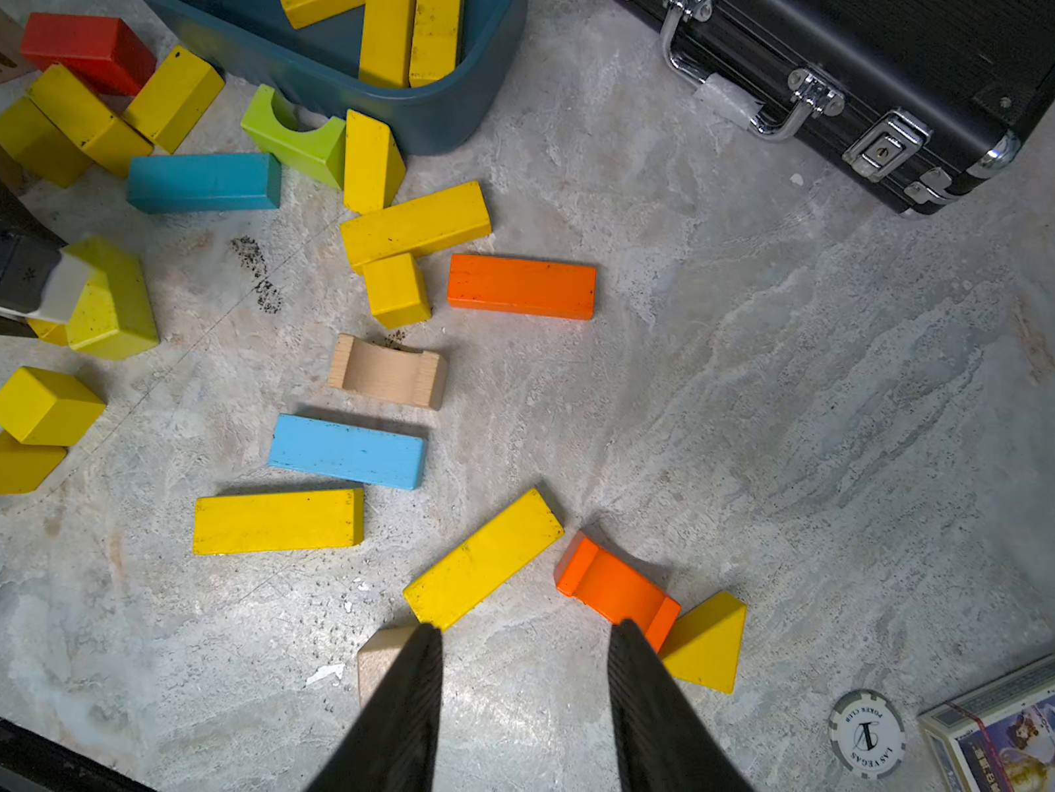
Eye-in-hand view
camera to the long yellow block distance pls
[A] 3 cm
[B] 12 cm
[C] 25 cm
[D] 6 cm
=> C
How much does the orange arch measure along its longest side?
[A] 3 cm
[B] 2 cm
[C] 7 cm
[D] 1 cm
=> C
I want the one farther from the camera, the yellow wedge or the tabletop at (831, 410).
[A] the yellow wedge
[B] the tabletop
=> B
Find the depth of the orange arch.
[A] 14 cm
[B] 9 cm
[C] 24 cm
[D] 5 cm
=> C
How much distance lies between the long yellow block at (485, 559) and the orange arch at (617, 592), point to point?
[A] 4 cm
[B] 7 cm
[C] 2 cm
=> B
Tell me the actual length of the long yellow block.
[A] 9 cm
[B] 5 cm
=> A
